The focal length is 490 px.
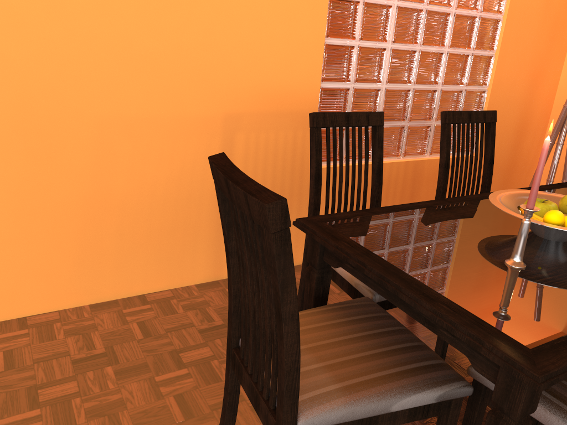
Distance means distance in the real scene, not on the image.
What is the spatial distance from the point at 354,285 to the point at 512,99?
6.24 feet

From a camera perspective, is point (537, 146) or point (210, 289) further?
point (537, 146)

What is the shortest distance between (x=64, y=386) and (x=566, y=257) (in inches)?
55.0

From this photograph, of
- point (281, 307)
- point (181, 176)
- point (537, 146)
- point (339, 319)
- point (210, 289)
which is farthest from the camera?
point (537, 146)

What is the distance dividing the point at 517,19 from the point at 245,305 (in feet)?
7.59

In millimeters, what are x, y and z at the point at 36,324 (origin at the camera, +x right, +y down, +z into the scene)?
(-866, 391, 1720)

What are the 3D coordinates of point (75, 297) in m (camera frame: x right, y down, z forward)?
(-0.77, 0.32, 1.83)

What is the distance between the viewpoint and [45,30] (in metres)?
1.50

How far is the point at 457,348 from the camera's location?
897mm

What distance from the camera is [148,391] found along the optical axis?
1446mm

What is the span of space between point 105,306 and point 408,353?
1260 millimetres

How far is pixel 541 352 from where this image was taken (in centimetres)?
77

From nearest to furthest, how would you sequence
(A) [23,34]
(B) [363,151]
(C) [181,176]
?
(A) [23,34]
(C) [181,176]
(B) [363,151]

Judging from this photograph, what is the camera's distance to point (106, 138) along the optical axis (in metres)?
1.69

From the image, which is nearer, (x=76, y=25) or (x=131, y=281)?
(x=76, y=25)

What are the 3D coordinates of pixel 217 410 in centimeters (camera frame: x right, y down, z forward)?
(-19, 56, 139)

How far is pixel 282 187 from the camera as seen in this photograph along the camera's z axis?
2.13 m

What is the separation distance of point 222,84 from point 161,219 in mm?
565

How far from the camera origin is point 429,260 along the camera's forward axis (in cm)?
107

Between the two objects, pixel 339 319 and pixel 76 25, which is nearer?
pixel 339 319

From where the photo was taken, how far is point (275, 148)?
2.04 m

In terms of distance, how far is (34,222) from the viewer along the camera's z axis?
167cm

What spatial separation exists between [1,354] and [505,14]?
2635mm
